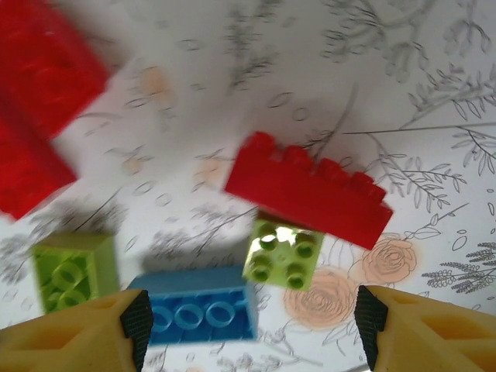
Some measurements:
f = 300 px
- With pixel rows counted downward from the top edge, which has the larger row number, the long red brick at column 310, row 189 or the blue brick at column 198, row 313?
- the blue brick
- If the blue brick at column 198, row 313 is dragged toward the long red brick at column 310, row 189, which side of the blue brick at column 198, row 313 leads, right or left?
- right
- A curtain drawn sideways across the camera's view hides the small lime square at column 283, row 252 sooner than the blue brick at column 198, row 313. Was it drawn from the left or right?
- right
